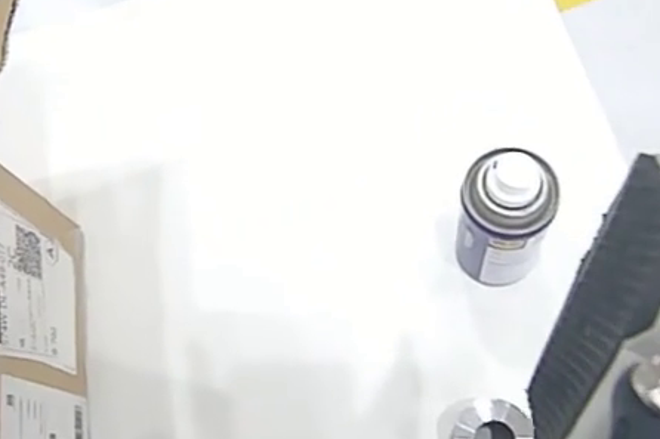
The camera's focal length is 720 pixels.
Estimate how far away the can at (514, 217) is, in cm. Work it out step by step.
Actual span ~ 4.1 cm
Opposite edges: (460, 214), (552, 220)
Span in the image = sqrt((552 - 460)**2 + (220 - 214)**2) = 92 px
Distance = focal length * actual span / span in the image = 720 * 4.1 / 92 = 32.1 cm
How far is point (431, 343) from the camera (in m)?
0.396
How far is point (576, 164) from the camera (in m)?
0.416
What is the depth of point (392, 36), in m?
0.477
